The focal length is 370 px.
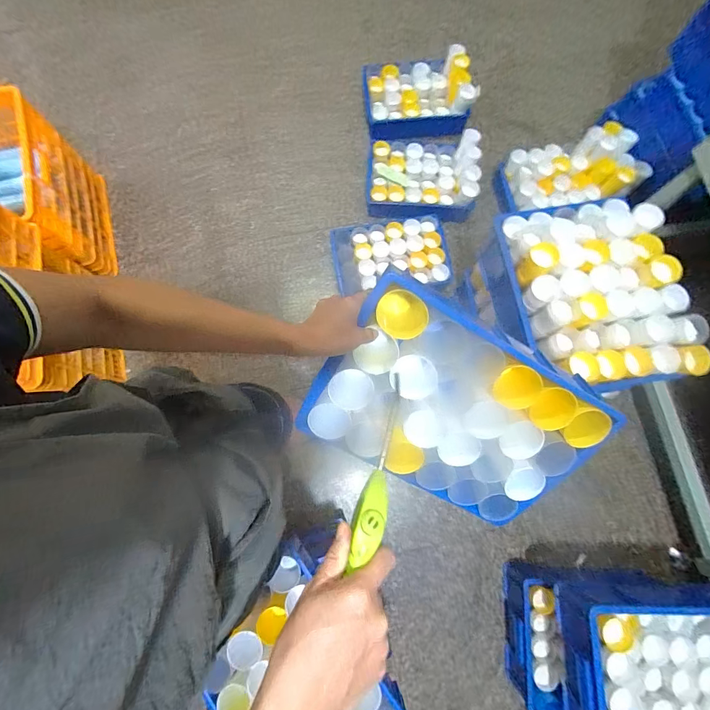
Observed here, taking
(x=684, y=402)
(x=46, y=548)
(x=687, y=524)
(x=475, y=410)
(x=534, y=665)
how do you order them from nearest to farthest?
(x=46, y=548) → (x=475, y=410) → (x=534, y=665) → (x=687, y=524) → (x=684, y=402)

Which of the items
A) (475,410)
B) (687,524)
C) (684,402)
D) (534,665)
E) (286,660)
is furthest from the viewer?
(684,402)

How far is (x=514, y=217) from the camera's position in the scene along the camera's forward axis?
2.991ft

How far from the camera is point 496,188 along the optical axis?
1.355m

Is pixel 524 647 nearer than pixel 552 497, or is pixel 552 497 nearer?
pixel 524 647

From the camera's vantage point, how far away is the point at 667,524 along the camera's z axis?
1163mm

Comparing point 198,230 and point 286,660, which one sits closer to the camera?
point 286,660

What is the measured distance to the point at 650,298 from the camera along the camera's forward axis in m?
0.801

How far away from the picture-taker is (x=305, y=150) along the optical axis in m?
1.478

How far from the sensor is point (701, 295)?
4.334ft

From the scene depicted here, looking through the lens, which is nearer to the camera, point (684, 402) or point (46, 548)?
point (46, 548)

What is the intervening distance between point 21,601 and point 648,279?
1051 millimetres

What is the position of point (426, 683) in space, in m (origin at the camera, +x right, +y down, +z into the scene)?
(0.214, 0.984, 1.110)

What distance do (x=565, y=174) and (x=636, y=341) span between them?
0.770 meters

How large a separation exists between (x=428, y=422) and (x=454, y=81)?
1405mm

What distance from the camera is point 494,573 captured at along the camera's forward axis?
3.820 ft

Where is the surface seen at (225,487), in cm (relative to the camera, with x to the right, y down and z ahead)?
(-14.1, 14.4, 40.5)

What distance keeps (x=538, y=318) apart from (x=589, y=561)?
2.787 feet

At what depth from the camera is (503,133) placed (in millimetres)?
1558

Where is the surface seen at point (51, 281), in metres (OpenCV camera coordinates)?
(-0.240, -0.058, 0.293)

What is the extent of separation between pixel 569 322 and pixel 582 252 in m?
0.171

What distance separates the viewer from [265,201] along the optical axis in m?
1.434

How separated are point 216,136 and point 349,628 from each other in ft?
5.553
